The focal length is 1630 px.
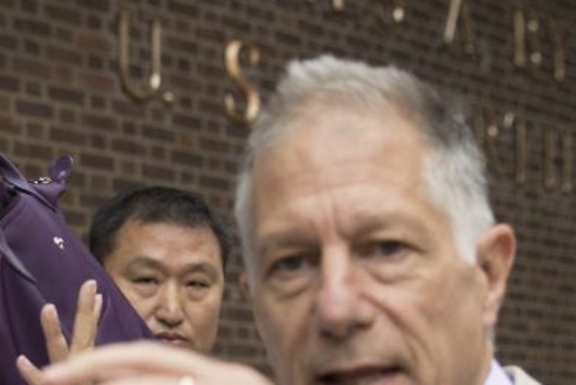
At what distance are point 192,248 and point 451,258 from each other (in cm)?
213

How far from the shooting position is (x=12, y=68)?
241 inches

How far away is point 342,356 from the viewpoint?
1.86m

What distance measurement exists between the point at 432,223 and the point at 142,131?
4829 mm

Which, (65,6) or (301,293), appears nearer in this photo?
(301,293)

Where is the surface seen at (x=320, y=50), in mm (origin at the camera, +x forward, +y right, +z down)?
(7699, 153, -665)

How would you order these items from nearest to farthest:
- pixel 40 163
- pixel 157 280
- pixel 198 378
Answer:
pixel 198 378, pixel 157 280, pixel 40 163

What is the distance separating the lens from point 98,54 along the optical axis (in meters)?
6.49

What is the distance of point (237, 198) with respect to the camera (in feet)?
6.96

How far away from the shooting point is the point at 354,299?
72.4 inches

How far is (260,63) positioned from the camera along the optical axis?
7.36 metres

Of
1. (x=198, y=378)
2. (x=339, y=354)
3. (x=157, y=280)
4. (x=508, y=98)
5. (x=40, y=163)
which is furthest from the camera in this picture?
(x=508, y=98)

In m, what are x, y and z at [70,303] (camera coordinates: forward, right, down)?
(2.89, -0.39, 0.20)

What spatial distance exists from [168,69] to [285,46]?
0.85 meters

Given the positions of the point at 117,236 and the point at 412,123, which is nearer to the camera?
the point at 412,123

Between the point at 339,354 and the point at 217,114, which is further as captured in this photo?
the point at 217,114

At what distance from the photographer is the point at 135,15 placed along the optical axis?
6.69 m

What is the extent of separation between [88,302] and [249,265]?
2.24 ft

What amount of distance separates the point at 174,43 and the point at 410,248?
16.6ft

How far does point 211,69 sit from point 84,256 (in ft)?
13.7

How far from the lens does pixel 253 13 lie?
24.1 ft

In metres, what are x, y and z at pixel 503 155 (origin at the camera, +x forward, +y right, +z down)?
(8.81, 1.15, -0.19)

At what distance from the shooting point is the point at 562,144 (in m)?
9.33
